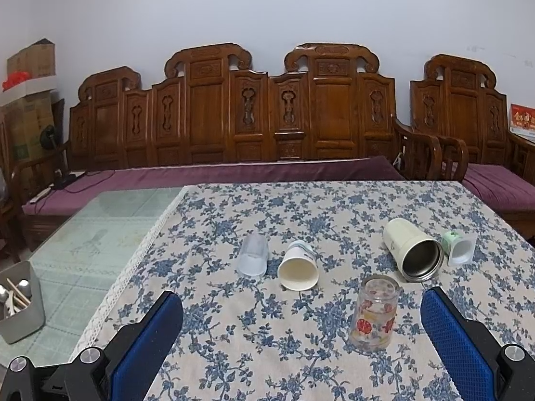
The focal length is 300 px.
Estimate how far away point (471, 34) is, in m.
1.382
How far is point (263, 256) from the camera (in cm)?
54.0
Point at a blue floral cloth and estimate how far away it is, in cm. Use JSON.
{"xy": [264, 379], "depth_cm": 34.8}
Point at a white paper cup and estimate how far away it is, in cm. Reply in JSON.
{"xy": [298, 273], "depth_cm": 50.4}
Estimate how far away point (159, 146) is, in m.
1.553
